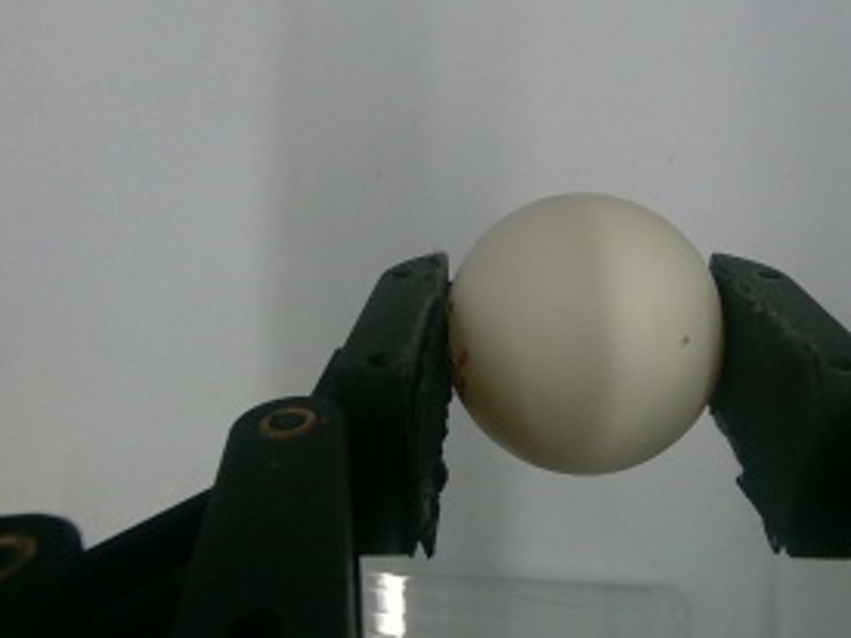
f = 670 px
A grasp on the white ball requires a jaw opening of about 1.3 in.
